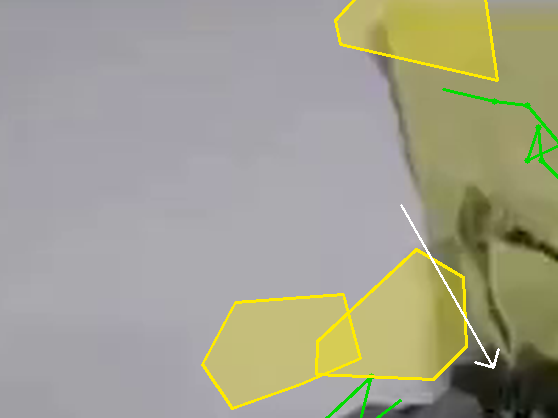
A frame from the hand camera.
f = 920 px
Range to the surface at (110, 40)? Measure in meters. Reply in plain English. About 0.449 m.
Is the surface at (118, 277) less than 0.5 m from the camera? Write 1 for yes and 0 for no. 1
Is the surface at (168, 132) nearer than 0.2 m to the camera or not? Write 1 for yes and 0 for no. 0
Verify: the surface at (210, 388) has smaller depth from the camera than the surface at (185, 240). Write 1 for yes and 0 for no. 1
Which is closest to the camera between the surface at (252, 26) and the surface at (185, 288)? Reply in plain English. Closer: the surface at (185, 288)
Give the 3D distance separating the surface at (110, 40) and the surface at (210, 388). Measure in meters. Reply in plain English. My estimate is 0.251 m.
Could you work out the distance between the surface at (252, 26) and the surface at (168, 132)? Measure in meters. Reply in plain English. Around 0.114 m, point to point.
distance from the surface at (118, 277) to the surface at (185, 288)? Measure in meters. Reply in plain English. Around 0.021 m, point to point.
